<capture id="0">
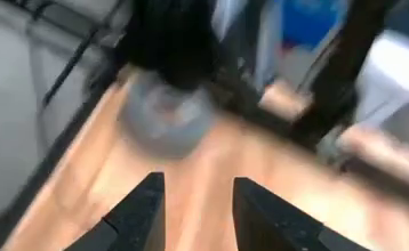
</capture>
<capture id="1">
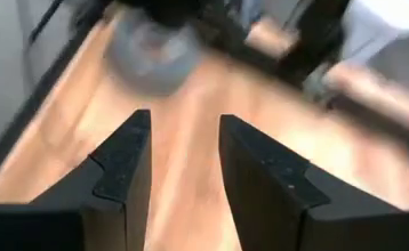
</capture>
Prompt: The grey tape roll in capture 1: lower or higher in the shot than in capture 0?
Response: higher

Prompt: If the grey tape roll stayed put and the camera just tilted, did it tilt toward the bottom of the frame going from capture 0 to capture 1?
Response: yes

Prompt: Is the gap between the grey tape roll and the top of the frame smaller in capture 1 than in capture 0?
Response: yes

